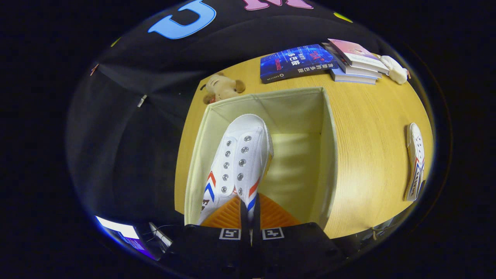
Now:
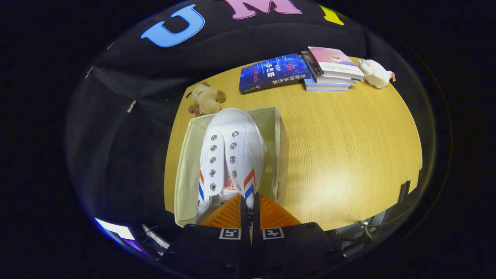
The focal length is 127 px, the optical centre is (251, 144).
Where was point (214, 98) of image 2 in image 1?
[232, 87]
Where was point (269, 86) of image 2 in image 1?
[294, 75]
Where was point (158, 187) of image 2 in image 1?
[168, 185]
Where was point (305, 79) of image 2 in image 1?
[333, 69]
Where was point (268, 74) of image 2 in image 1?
[292, 62]
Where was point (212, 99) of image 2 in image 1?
[230, 88]
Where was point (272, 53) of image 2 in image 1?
[291, 44]
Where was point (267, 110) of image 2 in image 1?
[311, 91]
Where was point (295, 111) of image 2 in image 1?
hidden
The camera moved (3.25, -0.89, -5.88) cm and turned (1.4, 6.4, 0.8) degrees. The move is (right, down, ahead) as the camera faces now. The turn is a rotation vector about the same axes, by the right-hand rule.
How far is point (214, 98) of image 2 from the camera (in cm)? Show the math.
In image 1: (232, 87)
Lens distortion: too large to triangulate
Estimated depth ≈ 48.6 cm
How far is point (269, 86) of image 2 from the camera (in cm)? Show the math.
In image 1: (294, 75)
Lens distortion: too large to triangulate
Estimated depth ≈ 41.4 cm
